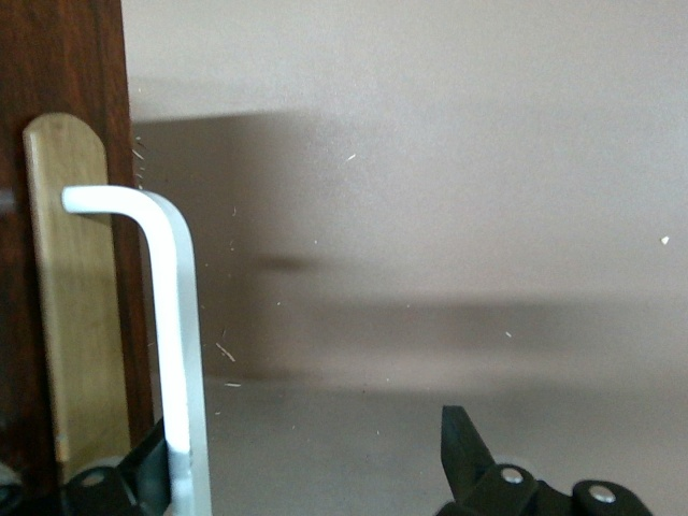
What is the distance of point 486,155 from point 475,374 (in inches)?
5.19

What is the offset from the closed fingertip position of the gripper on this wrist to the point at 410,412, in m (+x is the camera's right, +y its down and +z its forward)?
(0.050, 0.033, 0.100)

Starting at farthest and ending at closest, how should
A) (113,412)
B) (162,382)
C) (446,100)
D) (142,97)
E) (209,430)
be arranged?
(209,430) → (142,97) → (446,100) → (113,412) → (162,382)

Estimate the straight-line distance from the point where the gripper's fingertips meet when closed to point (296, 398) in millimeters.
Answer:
114

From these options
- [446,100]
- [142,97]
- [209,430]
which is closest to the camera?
[446,100]

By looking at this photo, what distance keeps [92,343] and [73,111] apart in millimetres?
76

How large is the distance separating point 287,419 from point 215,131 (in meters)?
0.191

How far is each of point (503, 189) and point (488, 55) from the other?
0.076m

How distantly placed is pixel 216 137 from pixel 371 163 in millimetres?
98

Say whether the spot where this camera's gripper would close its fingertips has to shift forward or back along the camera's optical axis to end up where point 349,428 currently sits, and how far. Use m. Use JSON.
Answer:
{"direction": "forward", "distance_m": 0.106}

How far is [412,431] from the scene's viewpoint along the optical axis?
0.265 meters

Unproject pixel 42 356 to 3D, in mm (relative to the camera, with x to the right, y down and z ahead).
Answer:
(-91, 28, 123)

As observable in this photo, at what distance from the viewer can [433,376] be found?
259 mm

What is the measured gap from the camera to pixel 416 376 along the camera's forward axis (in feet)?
0.856

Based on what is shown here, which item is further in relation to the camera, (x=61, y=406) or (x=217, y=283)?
(x=217, y=283)

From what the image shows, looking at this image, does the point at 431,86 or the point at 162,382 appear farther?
the point at 431,86

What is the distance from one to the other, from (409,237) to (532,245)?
0.072 meters

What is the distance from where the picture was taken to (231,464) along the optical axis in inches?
11.19

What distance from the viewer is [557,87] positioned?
0.231 metres

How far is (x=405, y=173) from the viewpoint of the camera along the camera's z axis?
247mm

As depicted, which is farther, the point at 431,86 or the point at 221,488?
the point at 221,488

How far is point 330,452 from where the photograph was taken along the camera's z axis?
27.4cm

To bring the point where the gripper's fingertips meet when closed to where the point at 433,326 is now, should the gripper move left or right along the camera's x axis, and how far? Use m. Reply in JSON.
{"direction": "right", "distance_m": 0.063}

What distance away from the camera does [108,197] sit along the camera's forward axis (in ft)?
0.393

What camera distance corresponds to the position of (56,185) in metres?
0.123

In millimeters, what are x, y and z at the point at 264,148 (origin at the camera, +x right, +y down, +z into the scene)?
(-51, -70, 256)

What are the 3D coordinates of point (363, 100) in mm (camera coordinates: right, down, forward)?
(10, -96, 246)
